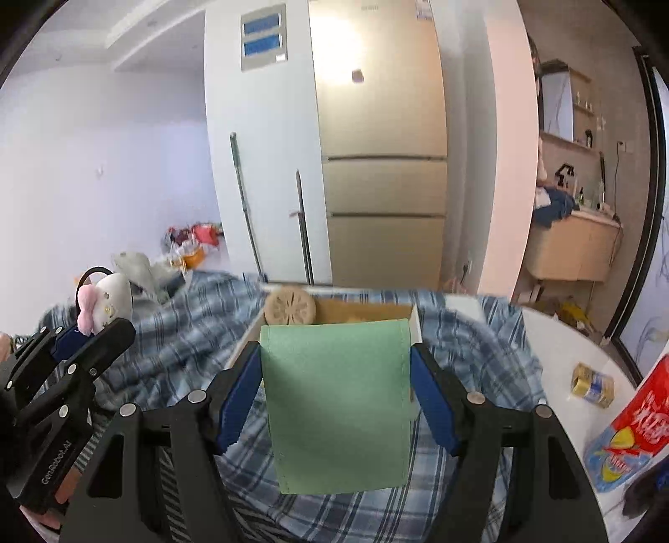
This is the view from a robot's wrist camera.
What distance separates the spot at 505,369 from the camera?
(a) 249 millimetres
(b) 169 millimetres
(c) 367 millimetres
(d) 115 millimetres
(a) 249 millimetres

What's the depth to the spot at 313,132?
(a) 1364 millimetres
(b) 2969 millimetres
(a) 1364 millimetres

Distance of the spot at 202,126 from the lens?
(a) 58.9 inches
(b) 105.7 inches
(b) 105.7 inches

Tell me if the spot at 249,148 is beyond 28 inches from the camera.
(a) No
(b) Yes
(b) Yes

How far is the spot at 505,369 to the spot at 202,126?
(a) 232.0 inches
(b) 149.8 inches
(b) 149.8 inches

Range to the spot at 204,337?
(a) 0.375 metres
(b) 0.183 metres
(a) 0.375 metres

